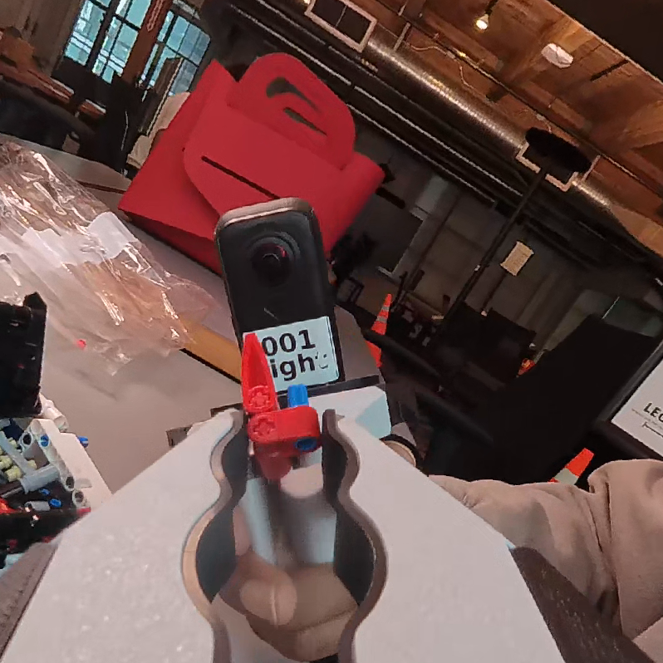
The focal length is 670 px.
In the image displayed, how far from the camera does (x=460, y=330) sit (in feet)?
16.645

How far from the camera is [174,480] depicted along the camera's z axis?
104 mm

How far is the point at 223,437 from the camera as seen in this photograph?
0.387ft

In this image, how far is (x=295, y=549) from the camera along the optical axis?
20.6 centimetres

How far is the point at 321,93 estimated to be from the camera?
1052mm

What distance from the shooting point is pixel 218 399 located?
621 mm

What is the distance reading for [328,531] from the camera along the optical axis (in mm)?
213
